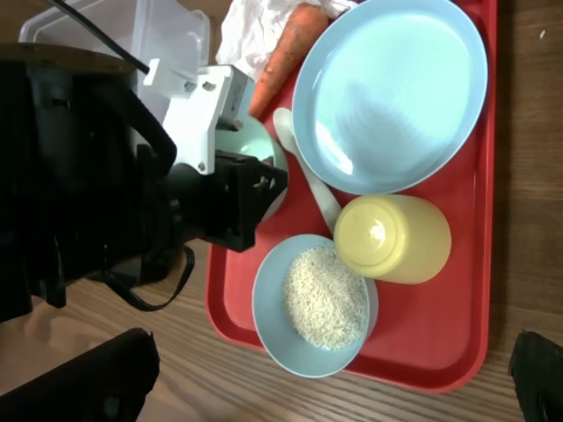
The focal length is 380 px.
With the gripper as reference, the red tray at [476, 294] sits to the right.
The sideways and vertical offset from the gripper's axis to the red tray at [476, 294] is 11 cm to the right and 11 cm down.
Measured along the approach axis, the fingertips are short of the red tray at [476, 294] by 17 cm.
